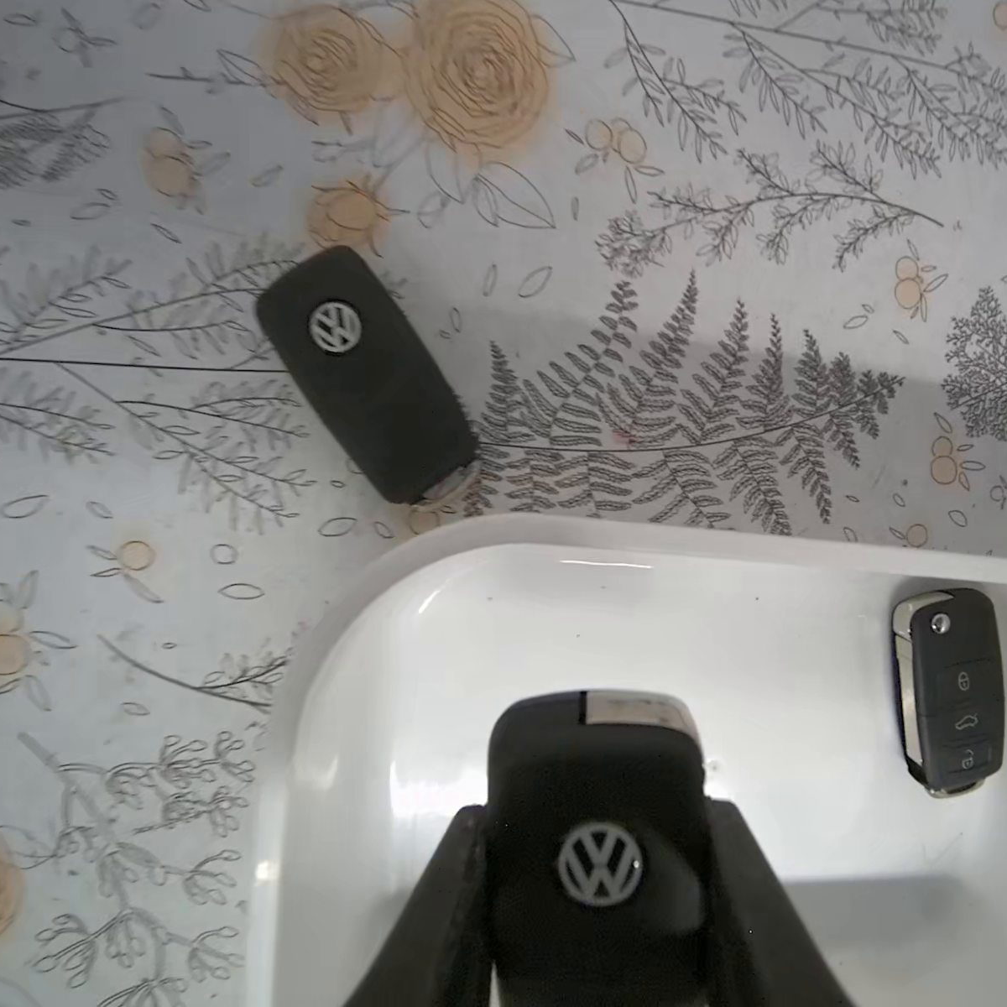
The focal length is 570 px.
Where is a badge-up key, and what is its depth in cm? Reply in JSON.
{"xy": [366, 373], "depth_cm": 15.1}
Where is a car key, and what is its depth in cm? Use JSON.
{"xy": [588, 759], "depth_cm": 7.9}
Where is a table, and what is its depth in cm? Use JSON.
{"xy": [35, 540], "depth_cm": 15.5}
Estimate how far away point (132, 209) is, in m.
0.15
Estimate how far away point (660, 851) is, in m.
0.08
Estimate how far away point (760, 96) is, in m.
0.18
